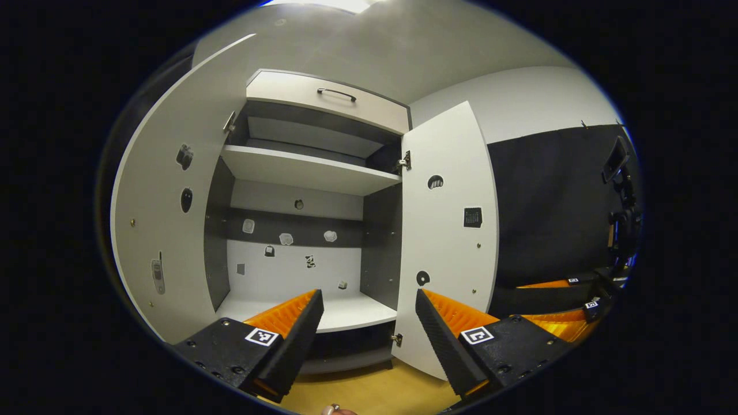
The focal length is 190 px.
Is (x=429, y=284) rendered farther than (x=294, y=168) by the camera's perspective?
No

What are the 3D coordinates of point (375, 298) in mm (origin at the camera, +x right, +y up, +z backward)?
(26, -361, -592)

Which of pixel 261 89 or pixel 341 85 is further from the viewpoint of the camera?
pixel 341 85

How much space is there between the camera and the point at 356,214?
0.76 meters

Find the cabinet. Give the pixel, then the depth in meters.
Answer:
(311, 230), 0.663 meters

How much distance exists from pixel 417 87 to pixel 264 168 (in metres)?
1.85

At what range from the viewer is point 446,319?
3.61 inches

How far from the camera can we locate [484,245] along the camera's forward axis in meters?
0.27

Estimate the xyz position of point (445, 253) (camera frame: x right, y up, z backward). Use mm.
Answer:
(156, -100, -339)

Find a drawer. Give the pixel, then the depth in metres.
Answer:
(326,104), 0.397 metres

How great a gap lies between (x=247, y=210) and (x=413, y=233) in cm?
55.4

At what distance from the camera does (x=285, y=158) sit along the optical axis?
371 mm

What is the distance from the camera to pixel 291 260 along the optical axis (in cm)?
61.2

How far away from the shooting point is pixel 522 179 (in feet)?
2.69

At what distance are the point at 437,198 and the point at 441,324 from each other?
0.33 m

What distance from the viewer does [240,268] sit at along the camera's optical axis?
1.670 feet

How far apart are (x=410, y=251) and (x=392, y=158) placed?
33.0cm

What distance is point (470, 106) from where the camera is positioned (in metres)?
0.29

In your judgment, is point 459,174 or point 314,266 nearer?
point 459,174
